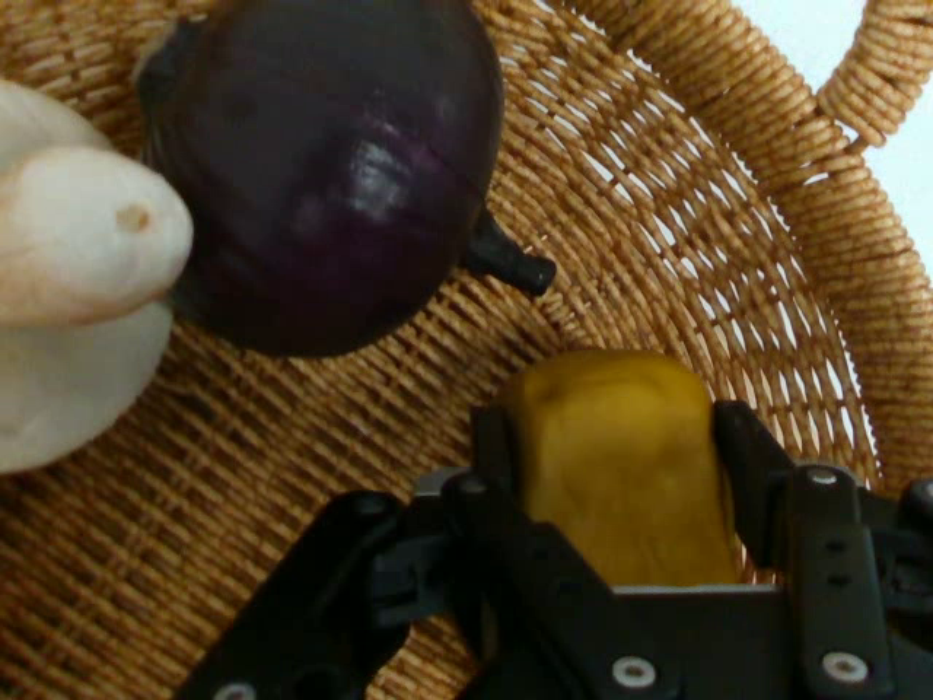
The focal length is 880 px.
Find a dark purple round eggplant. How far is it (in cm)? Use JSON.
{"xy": [325, 131], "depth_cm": 13.9}
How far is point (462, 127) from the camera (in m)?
0.151
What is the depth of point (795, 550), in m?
0.119
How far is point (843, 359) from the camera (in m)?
0.216
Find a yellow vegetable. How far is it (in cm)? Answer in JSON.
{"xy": [610, 423], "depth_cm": 17.5}
